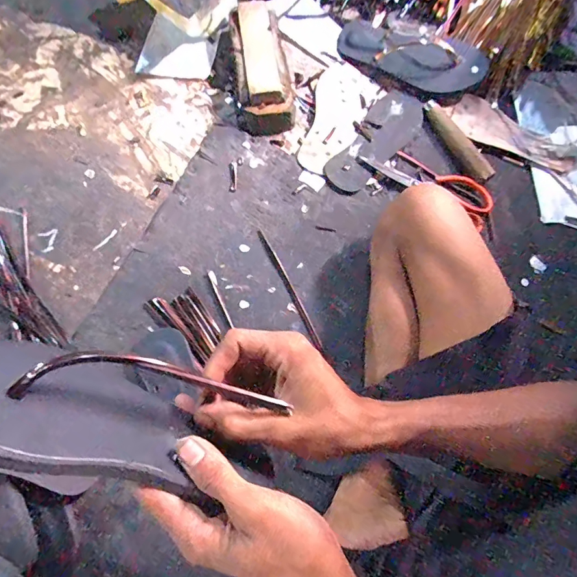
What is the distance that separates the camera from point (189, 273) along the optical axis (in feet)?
1.92

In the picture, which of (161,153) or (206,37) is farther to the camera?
(206,37)

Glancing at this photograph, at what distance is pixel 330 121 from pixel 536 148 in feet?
1.12

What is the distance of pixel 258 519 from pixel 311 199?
479 mm

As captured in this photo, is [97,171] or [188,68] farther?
[188,68]

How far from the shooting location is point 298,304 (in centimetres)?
58.1

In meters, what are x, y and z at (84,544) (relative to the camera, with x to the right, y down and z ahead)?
(-0.229, 0.289, 0.457)

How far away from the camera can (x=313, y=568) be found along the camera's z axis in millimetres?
244

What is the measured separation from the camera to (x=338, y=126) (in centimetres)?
67.0

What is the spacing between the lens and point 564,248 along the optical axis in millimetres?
628

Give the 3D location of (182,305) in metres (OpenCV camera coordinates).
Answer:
(-0.149, 0.024, 0.570)

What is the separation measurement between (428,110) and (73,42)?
2.036 feet

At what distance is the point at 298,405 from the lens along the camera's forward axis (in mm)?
290

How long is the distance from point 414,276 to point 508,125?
399 millimetres

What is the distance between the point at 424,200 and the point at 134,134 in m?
0.47

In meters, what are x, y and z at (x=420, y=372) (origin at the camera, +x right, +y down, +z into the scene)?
(0.158, 0.101, 0.485)

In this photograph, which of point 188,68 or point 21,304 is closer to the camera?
point 21,304

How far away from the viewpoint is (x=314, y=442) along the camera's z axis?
28.8 cm

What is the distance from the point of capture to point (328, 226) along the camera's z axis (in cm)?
62.2

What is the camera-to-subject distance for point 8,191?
0.62 metres

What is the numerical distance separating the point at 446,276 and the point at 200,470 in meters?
0.36

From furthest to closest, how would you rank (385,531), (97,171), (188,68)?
(188,68) → (97,171) → (385,531)

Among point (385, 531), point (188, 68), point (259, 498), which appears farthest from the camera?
point (188, 68)
